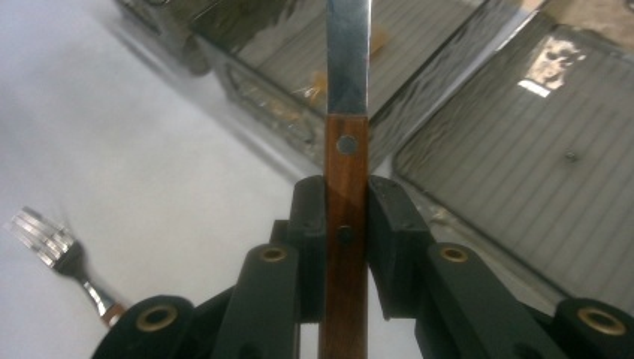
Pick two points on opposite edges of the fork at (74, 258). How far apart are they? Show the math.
True size ≈ 2.2 cm
Edge pixels: (61, 272), (83, 250)
Size in pixels = √((83 - 61)² + (272 - 250)²) = 31 px
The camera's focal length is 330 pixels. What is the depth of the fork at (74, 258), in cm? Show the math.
Depth = focal length × true size / size in pixels = 330 × 2.2 / 31 = 23.4 cm
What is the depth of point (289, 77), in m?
0.293
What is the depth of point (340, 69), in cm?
8.5
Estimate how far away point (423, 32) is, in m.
0.303
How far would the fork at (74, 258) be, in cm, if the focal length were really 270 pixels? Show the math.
Depth = focal length × true size / size in pixels = 270 × 2.2 / 31 = 19.2 cm
